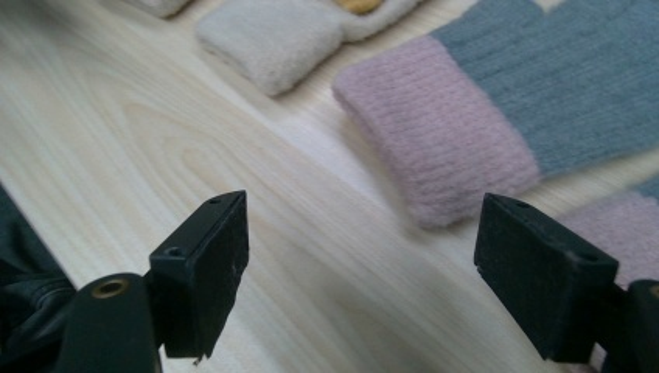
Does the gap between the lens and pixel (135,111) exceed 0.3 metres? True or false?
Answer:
false
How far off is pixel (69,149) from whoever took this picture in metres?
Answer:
Pixel (69,149) sits about 0.174 metres away.
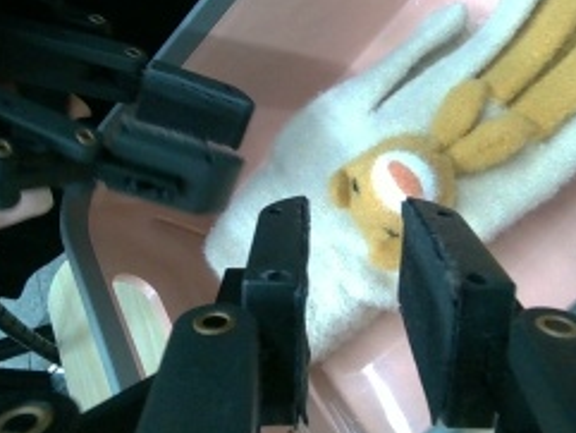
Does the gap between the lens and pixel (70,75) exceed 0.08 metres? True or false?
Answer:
true
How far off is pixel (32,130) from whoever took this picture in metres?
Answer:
Pixel (32,130) sits about 0.148 metres away.
